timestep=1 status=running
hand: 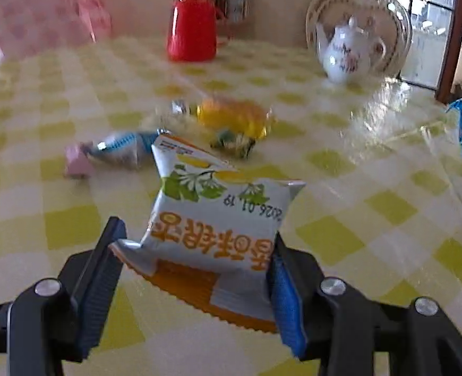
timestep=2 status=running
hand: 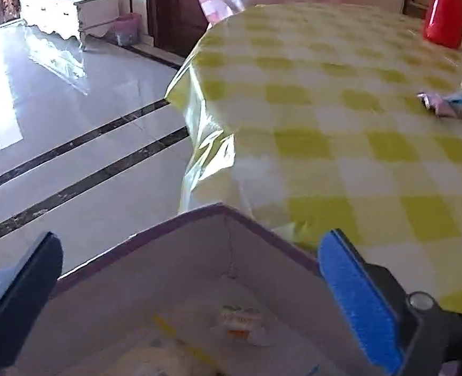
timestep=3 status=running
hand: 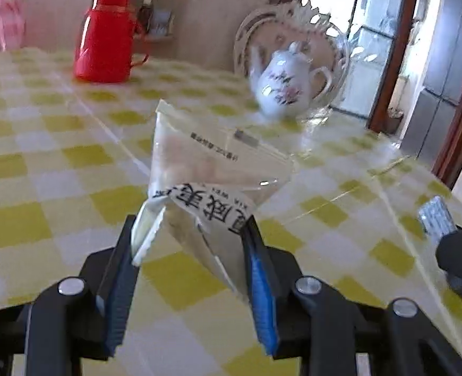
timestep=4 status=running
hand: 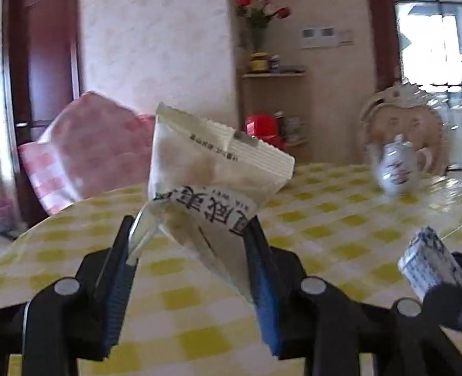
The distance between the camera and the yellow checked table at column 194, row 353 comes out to 0.374 meters.
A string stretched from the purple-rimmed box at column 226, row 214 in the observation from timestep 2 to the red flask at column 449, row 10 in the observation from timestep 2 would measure 0.936 meters.
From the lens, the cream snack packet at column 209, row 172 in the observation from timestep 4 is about 0.111 meters away.
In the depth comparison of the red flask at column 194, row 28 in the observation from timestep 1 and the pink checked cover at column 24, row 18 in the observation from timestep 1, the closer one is the red flask.
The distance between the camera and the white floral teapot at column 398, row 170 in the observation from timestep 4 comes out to 0.847 meters.
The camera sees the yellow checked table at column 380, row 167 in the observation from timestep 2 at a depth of 0.325 meters.
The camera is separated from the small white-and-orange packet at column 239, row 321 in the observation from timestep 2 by 0.304 meters.
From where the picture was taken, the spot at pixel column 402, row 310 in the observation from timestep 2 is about 0.072 meters away.
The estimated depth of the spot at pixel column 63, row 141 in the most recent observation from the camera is 1.273 meters.
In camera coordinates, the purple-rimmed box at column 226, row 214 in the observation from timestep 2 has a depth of 0.305 meters.
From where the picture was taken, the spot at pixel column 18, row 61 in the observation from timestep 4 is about 2.135 meters away.
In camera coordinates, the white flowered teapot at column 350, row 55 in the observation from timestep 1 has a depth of 0.727 meters.
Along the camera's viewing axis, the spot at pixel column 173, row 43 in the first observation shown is 0.806 meters out.
